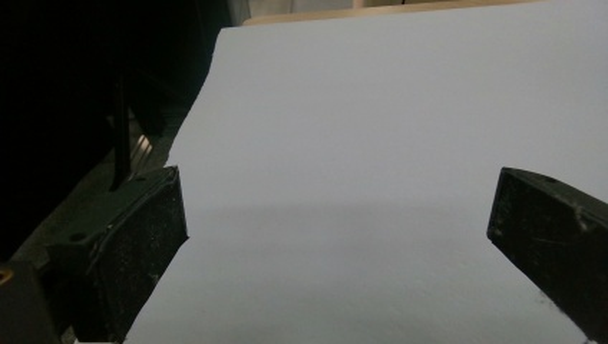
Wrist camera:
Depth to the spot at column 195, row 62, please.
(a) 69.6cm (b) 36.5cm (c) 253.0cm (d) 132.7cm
d
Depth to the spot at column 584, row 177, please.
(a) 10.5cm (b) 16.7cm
b
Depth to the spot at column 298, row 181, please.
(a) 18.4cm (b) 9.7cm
a
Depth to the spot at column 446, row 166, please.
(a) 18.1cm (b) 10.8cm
a
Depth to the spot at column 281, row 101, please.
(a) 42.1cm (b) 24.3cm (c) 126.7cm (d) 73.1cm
b
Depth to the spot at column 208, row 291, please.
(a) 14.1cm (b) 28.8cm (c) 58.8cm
a
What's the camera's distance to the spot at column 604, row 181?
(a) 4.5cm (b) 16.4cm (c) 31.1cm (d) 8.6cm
b
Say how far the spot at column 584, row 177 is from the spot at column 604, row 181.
0.8cm
